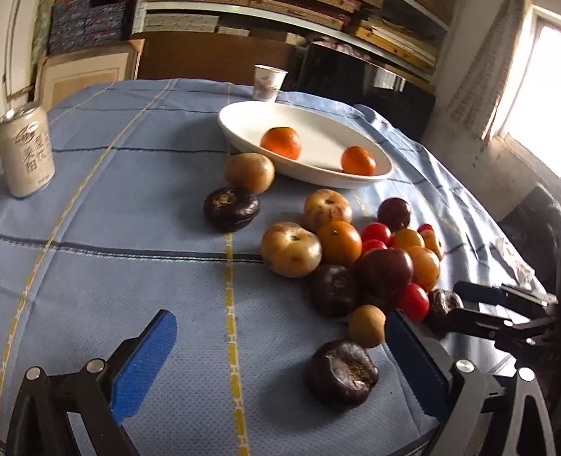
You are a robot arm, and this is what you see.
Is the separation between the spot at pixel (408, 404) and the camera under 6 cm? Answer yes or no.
No.

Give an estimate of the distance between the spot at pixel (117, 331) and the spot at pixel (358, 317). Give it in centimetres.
14.9 cm.

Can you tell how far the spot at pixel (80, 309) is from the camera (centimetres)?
12.0 cm.

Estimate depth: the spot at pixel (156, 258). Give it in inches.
6.7 in.

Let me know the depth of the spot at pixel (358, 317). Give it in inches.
5.9 in.

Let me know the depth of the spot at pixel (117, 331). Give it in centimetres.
12.0 cm.

